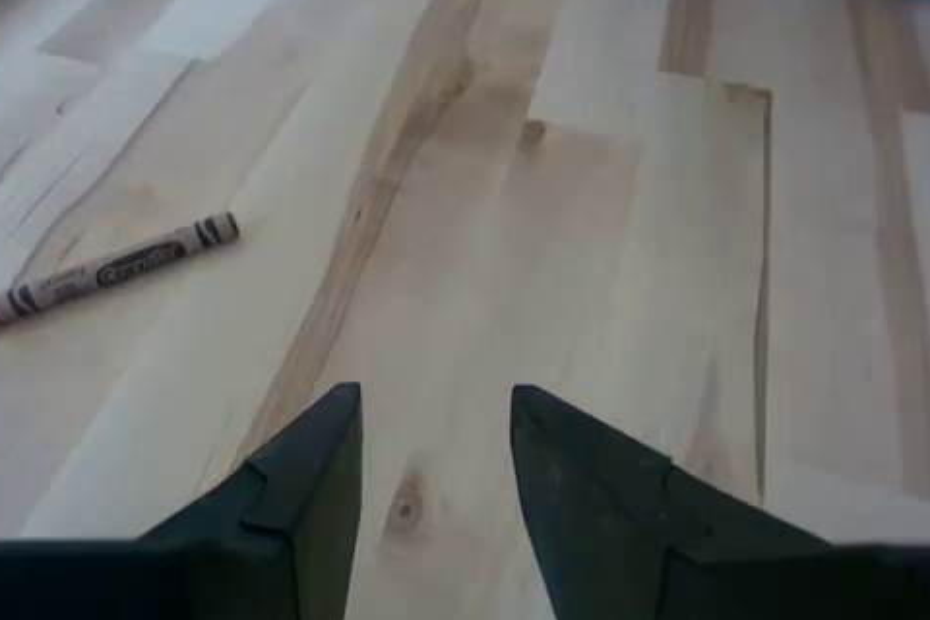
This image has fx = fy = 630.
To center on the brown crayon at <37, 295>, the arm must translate left.
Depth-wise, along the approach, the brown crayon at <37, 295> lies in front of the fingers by 0.089 m.
